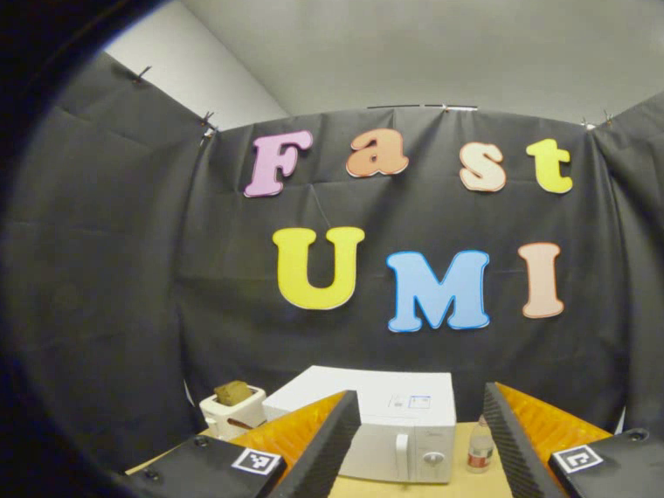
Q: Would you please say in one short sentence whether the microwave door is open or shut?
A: The microwave door is shut.
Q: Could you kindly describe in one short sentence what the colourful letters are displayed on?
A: The letters are displayed on a black fabric backdrop.
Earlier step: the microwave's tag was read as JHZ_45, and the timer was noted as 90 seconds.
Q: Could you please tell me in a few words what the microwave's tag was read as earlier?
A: It was JHZ_45.
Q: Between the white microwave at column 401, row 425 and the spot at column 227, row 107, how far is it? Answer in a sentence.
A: Measured in 3D, the distance from the spot at column 227, row 107 to the white microwave at column 401, row 425 is 3.080 meters.
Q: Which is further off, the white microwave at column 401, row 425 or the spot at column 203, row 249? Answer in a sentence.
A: Of the white microwave at column 401, row 425 and the spot at column 203, row 249, the one with the larger depth is the spot at column 203, row 249.
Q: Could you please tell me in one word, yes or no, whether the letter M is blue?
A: Yes
